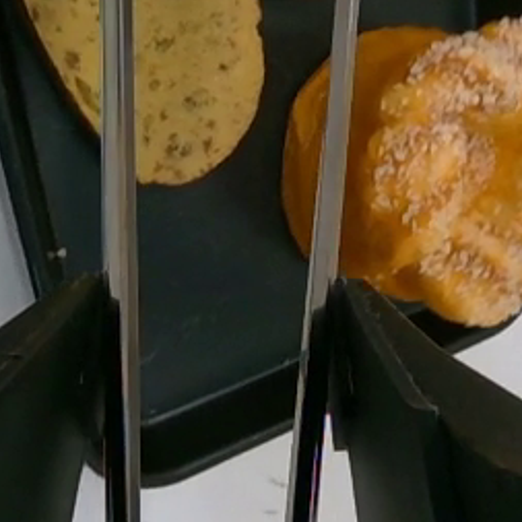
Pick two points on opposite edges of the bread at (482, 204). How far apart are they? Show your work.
Actual size ≈ 11.1 cm
Opposite edges: (473, 325), (496, 22)
Apparent size = sqrt((496 - 473)^2 + (325 - 22)^2) = 304 px
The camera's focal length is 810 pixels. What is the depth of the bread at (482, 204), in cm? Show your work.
Depth = focal length * actual size / apparent size = 810 * 11.1 / 304 = 29.6 cm
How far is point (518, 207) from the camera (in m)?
0.306
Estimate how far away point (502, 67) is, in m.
0.278
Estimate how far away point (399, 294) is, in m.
0.311
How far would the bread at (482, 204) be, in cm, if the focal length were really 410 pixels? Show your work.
Depth = focal length * actual size / apparent size = 410 * 11.1 / 304 = 15.0 cm
